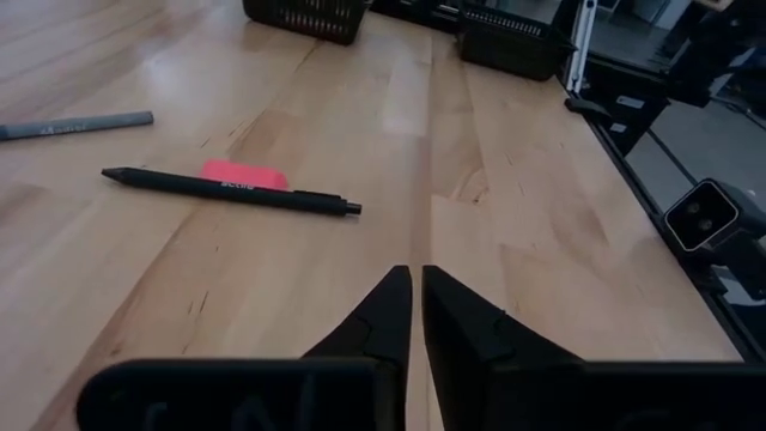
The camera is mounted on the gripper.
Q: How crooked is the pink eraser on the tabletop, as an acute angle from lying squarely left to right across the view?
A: 1°
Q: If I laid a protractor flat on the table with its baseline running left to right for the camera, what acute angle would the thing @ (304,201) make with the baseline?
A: 2°
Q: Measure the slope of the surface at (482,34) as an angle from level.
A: 89°
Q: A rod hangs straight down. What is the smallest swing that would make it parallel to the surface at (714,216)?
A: 5°
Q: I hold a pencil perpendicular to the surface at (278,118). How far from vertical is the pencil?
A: 0°
